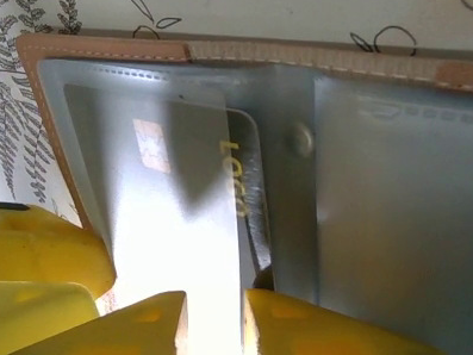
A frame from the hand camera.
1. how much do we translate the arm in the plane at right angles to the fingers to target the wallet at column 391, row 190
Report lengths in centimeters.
right: 2.9 centimetres and up: 3.0 centimetres
